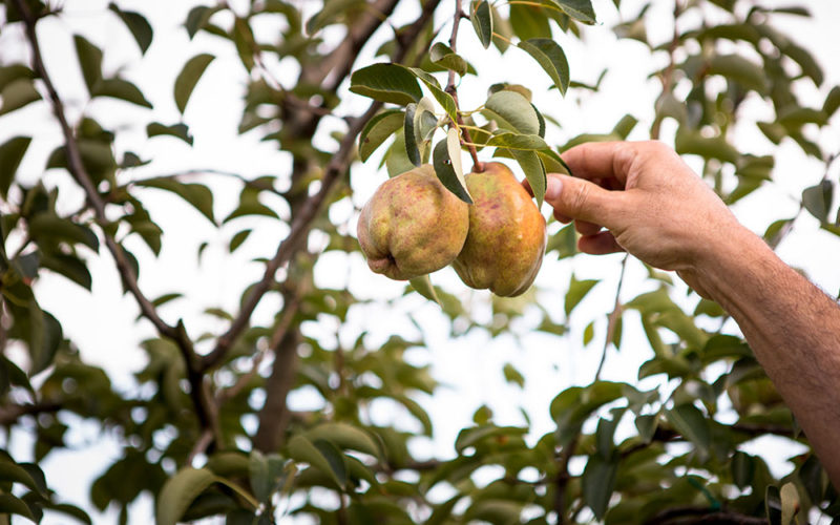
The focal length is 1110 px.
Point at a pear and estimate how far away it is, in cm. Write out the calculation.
Location: (501, 234)
Edge pixels: (499, 163), (503, 296)
Size in the image = √((503 − 499)² + (296 − 163)²) = 133 px
Physical size ≈ 8.4 cm
Distance = focal length × physical size ÷ size in the image = 1110 × 8.4 ÷ 133 = 70.1 cm
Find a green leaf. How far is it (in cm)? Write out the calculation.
Location: (185, 193)
Edge pixels: (138, 181), (212, 205)
Size in the image = √((212 − 138)² + (205 − 181)²) = 78 px
Physical size ≈ 6.6 cm
Distance = focal length × physical size ÷ size in the image = 1110 × 6.6 ÷ 78 = 93.9 cm
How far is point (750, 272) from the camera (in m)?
0.752
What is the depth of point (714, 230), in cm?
75.3
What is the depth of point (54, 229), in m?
0.861
